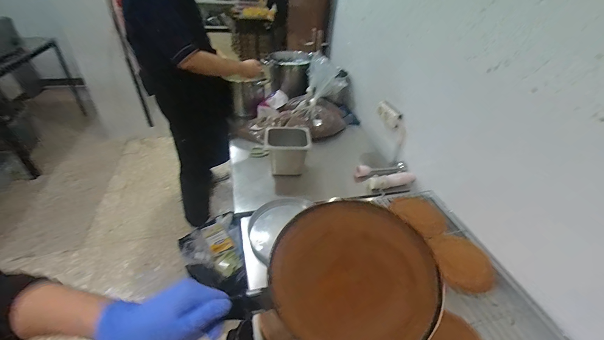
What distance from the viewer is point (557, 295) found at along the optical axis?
2.057 feet

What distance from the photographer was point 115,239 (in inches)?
65.24

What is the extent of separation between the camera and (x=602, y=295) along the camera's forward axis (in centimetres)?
56.4

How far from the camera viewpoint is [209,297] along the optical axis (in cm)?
31.6

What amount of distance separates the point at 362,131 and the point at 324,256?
125.5 cm

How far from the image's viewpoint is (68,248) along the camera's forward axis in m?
1.624

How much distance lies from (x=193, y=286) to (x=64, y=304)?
5.72 inches

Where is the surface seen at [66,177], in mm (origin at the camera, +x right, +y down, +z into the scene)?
(-1723, 57, 2010)

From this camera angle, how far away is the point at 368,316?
302 millimetres

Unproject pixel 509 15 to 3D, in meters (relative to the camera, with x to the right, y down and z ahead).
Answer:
(0.527, -0.393, 0.697)

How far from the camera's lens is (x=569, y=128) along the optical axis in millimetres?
584

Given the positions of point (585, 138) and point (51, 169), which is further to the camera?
point (51, 169)

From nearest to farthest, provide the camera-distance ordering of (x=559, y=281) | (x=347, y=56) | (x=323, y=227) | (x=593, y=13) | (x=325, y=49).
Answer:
(x=323, y=227) → (x=593, y=13) → (x=559, y=281) → (x=347, y=56) → (x=325, y=49)

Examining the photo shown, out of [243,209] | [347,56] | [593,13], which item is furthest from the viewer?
[347,56]

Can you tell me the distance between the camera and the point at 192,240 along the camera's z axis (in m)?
1.384

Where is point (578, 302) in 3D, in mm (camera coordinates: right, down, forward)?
(602, 288, 597)

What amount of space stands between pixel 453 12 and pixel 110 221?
6.890 feet

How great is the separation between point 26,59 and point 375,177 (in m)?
2.314

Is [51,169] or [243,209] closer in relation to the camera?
[243,209]

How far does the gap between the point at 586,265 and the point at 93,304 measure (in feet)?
2.932

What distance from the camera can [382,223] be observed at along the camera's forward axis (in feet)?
0.947

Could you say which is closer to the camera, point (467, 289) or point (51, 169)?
point (467, 289)

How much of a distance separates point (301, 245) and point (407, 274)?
116 mm
